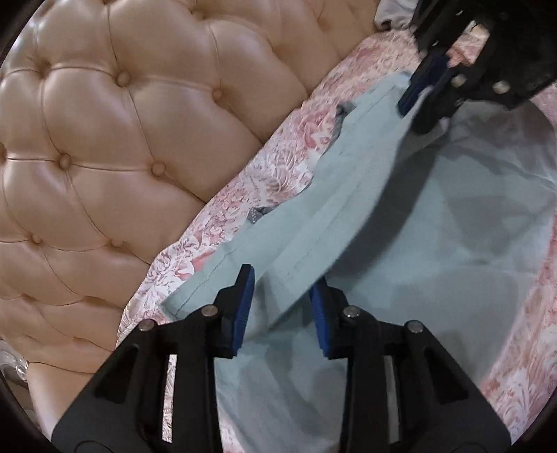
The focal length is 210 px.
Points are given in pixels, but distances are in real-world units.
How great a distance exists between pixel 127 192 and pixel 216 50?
21.0cm

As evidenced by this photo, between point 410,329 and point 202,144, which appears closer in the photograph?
point 410,329

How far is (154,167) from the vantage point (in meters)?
0.22

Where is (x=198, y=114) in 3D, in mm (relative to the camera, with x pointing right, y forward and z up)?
(-100, 226, 135)

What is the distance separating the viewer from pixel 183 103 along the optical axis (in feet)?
0.69

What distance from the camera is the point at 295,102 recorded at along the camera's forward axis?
306 mm

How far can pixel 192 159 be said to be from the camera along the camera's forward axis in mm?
244

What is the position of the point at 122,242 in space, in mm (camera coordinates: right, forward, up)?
(-198, 216, -22)

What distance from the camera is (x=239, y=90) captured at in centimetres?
24.5

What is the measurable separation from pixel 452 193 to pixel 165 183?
0.28 meters

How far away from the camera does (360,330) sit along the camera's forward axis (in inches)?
2.64

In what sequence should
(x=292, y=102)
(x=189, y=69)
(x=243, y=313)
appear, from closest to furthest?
(x=243, y=313) → (x=189, y=69) → (x=292, y=102)

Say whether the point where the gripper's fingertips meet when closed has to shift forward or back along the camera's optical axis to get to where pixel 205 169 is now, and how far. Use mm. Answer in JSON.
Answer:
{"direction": "forward", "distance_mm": 129}

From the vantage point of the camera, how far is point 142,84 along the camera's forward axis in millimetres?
167

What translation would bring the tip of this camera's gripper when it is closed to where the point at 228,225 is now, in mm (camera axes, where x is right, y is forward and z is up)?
(-53, 90, 34)

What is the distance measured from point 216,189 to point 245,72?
6.70 inches

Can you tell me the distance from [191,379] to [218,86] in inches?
11.39

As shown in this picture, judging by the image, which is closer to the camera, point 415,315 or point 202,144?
point 415,315

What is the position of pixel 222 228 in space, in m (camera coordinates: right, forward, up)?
(-0.060, 0.223, -0.004)

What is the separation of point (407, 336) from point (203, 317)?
78 mm

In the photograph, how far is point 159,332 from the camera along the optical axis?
6.8cm

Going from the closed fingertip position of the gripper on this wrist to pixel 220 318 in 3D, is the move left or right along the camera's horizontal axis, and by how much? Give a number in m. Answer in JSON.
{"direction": "left", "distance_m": 0.023}

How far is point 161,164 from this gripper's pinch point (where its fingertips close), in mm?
198

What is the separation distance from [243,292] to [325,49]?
16.60 inches

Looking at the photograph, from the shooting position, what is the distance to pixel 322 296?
9.2 cm

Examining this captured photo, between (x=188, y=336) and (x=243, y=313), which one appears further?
(x=243, y=313)

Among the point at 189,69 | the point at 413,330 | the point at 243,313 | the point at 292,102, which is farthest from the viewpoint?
the point at 292,102
